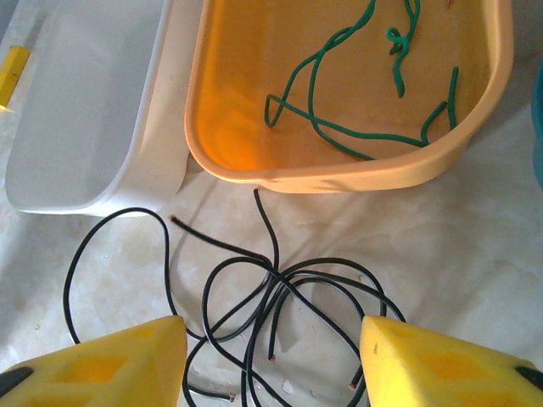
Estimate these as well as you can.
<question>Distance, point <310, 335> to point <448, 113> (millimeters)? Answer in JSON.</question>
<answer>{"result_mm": 153}</answer>
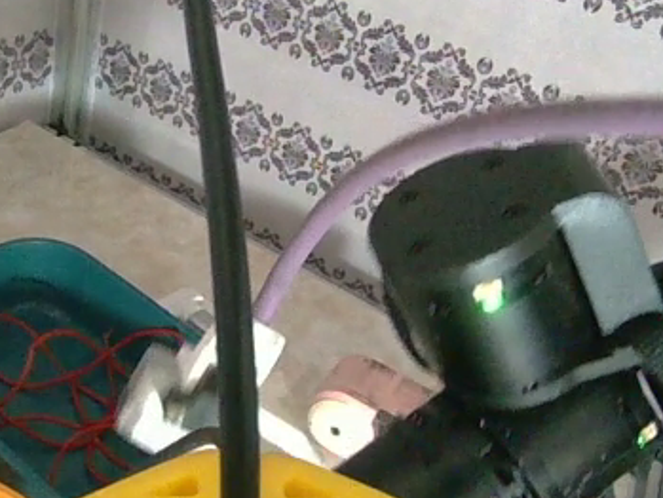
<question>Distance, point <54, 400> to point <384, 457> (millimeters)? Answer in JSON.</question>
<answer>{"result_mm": 345}</answer>
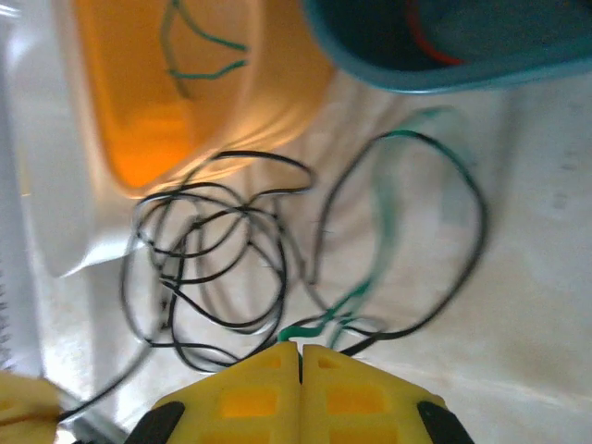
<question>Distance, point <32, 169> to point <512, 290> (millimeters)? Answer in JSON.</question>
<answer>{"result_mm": 430}</answer>
